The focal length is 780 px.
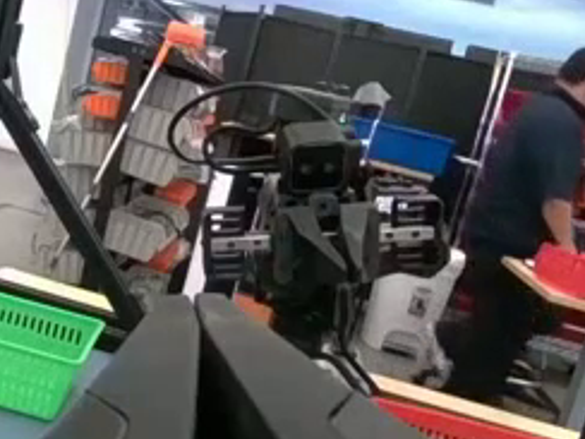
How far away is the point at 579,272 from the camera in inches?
100.06

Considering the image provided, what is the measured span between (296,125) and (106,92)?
6.777 ft

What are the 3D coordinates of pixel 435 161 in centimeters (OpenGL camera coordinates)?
(65.9, 28.4, -402.5)

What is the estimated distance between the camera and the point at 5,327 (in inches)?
25.19

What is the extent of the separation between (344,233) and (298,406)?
1.627ft

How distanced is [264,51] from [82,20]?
117.6 cm

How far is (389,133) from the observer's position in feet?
13.103

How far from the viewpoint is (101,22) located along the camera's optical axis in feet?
15.311

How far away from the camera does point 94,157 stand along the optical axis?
2590 millimetres

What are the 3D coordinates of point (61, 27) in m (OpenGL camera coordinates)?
(-1.425, 1.189, -4.596)

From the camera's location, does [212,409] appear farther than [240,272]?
No

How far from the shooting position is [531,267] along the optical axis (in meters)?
2.753

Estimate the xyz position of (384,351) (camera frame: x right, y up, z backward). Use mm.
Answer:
(393, -603, -3771)

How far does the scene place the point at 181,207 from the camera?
2791 mm

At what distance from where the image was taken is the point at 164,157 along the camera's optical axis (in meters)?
2.644

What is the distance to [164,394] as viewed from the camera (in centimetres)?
7.3

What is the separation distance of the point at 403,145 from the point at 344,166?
11.272 feet

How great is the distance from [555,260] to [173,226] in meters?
1.214

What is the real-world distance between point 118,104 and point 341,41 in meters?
2.144

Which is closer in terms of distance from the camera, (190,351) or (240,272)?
(190,351)
